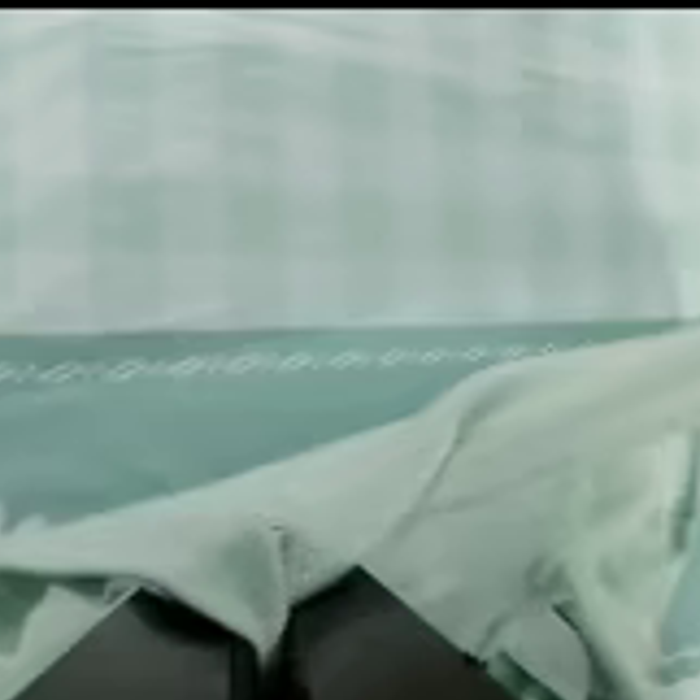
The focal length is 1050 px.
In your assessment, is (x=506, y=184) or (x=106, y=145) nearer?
(x=106, y=145)

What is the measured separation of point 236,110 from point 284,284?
0.324 feet

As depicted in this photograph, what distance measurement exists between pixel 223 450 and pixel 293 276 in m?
0.11

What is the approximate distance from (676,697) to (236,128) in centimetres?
50.5

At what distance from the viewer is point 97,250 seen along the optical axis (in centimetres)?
51.6

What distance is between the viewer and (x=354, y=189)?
2.029 ft

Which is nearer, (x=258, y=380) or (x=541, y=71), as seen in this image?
(x=258, y=380)

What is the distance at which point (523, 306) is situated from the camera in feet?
2.28

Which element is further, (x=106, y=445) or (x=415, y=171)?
(x=415, y=171)

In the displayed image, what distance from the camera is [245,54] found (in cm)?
58.4

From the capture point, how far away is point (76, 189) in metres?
0.51

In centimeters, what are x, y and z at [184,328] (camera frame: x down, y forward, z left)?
(-1.1, 54.0, 8.6)

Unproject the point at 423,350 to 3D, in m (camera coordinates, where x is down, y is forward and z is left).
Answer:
(0.000, 0.637, -0.044)

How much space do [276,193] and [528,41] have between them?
0.24m

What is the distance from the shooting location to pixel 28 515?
1.564ft

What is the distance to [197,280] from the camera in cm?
54.8

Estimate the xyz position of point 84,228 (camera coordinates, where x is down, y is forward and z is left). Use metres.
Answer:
(-0.061, 0.514, 0.131)

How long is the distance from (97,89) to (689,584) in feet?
1.77

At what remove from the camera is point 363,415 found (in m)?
0.60

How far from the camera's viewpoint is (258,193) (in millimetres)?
578

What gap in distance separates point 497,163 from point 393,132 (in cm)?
8.6
